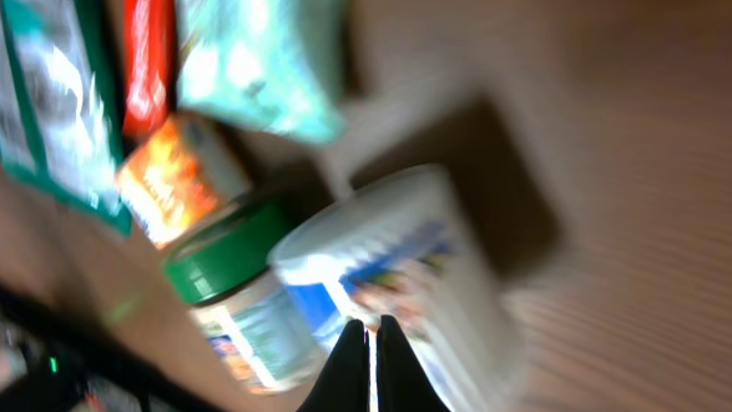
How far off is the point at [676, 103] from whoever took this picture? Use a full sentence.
The photo places the point at [676, 103] at a depth of 13.6 cm.

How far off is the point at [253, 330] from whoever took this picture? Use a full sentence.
The photo places the point at [253, 330] at a depth of 19.1 cm.

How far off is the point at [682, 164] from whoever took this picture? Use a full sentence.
The photo places the point at [682, 164] at a depth of 14.3 cm.

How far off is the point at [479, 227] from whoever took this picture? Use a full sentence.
The photo places the point at [479, 227] at a depth of 18.6 cm.

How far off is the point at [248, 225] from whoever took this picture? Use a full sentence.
The photo places the point at [248, 225] at a depth of 19.6 cm.

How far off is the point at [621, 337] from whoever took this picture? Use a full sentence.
The photo places the point at [621, 337] at a depth of 18.2 cm.

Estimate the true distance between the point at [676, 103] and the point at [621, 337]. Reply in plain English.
Straight-line distance, the point at [676, 103] to the point at [621, 337]: 10.6 cm.

